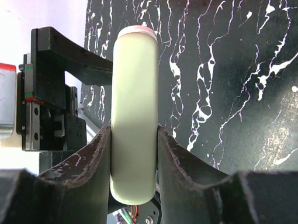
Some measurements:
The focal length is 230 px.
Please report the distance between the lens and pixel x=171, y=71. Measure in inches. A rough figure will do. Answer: 14 in.
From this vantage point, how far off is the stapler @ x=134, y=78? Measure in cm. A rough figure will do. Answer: 14 cm.
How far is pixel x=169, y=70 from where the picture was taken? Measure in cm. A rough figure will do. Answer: 35 cm.
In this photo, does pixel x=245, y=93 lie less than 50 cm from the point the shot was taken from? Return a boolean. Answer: True
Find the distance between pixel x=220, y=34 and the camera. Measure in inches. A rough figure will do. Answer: 11 in.
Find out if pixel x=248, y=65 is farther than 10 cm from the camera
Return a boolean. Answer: True
